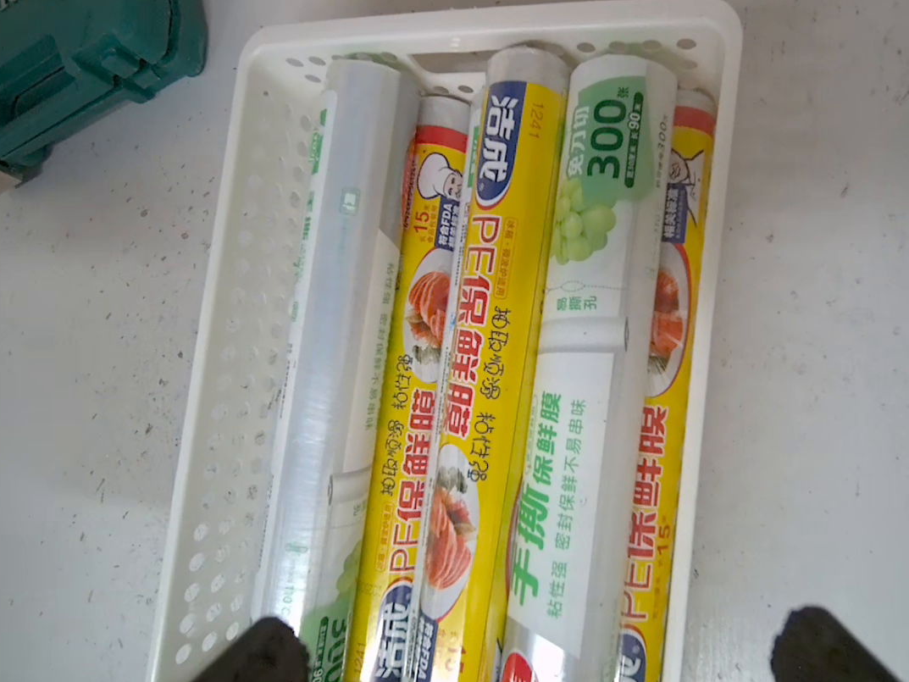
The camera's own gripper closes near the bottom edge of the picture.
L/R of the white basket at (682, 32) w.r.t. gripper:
right
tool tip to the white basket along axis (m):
0.204
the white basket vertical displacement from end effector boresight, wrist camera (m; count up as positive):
0.085
